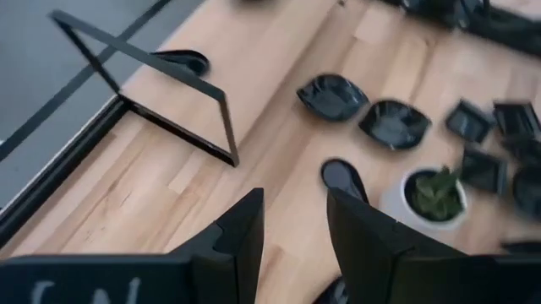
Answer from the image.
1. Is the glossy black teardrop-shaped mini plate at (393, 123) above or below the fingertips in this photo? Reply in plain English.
In the photo, the glossy black teardrop-shaped mini plate at (393, 123) is above the fingertips.
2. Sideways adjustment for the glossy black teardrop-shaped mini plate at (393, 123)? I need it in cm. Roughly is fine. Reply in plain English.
Maybe 17 cm right.
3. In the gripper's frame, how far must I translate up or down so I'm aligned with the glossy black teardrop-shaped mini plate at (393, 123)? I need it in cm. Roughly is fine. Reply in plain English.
It's 4 cm down.
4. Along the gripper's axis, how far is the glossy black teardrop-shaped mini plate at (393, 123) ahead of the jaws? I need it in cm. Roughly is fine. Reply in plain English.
Around 30 cm forward.
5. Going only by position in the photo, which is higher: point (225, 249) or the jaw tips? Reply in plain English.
The jaw tips are higher in the photo.
